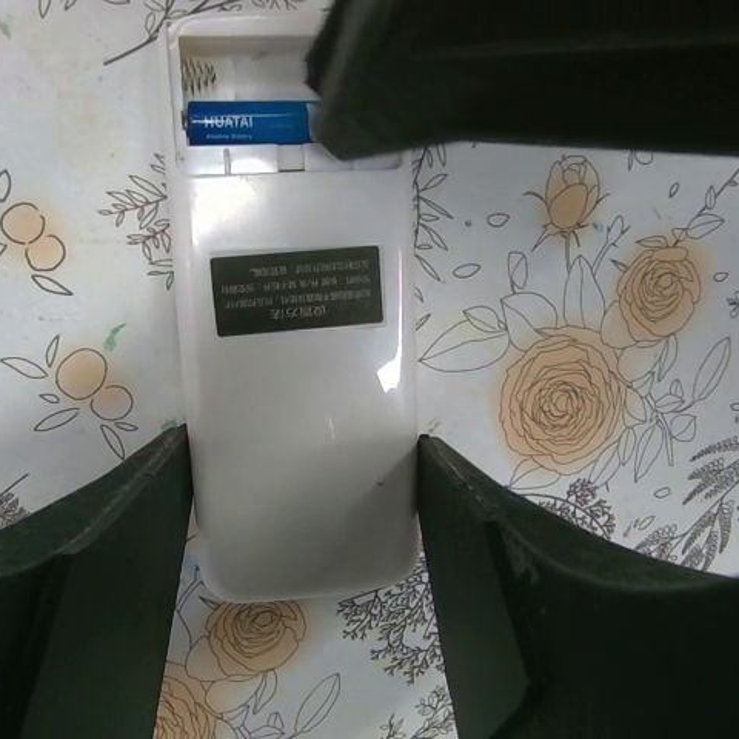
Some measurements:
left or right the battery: left
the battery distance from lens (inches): 5
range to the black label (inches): 5
